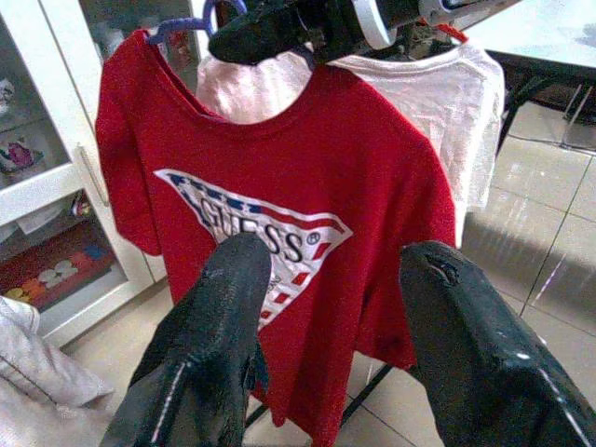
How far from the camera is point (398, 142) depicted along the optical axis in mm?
272

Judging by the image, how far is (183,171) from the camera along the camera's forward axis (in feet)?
1.319

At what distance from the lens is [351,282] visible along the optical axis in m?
0.373

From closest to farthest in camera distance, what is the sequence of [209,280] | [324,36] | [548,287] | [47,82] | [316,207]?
[209,280]
[324,36]
[316,207]
[47,82]
[548,287]

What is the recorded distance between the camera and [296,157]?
319 mm

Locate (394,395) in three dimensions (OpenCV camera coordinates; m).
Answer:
(0.218, 0.410, 0.894)

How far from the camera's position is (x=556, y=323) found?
3.418 ft

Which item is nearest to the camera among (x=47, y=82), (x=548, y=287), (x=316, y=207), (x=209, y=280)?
(x=209, y=280)

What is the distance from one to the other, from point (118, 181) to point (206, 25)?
25.6 centimetres

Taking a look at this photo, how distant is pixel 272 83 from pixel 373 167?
202 mm

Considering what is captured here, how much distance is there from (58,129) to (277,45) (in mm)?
692

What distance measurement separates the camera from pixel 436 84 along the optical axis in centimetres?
42.7

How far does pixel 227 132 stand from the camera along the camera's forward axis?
0.339 m

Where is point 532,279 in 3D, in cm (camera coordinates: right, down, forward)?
(70.2, 17.5, 115.2)

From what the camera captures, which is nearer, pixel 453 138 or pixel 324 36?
pixel 324 36

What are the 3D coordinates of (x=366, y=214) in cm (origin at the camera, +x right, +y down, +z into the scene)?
(5.3, -0.7, 31.6)

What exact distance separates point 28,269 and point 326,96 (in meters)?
0.943

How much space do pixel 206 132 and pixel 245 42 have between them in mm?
132

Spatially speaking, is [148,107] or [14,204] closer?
[148,107]

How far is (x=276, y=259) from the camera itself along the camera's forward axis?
41.3cm

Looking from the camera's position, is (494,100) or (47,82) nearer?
(494,100)

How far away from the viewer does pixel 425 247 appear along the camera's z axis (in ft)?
0.306

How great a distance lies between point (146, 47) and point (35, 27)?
0.464 metres
